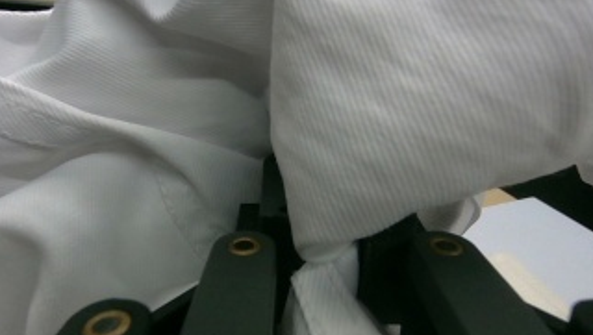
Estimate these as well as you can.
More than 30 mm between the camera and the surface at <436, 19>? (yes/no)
yes
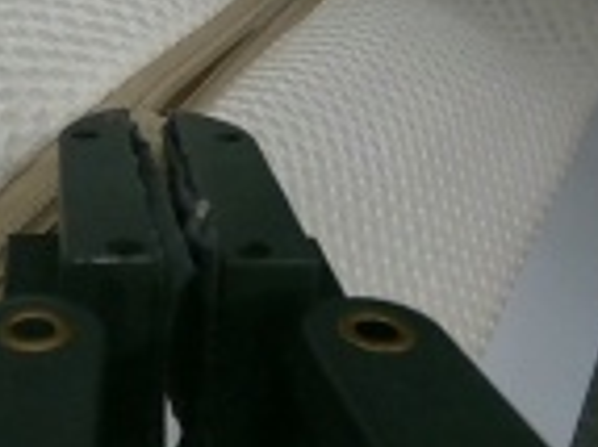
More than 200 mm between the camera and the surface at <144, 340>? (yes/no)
no
